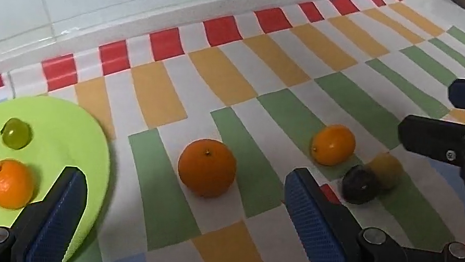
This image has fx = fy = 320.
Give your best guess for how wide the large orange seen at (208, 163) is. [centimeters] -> Somewhere near 4 cm.
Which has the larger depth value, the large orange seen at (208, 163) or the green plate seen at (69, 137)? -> the green plate
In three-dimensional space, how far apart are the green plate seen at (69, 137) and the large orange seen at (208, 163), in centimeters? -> Estimated: 13 cm.
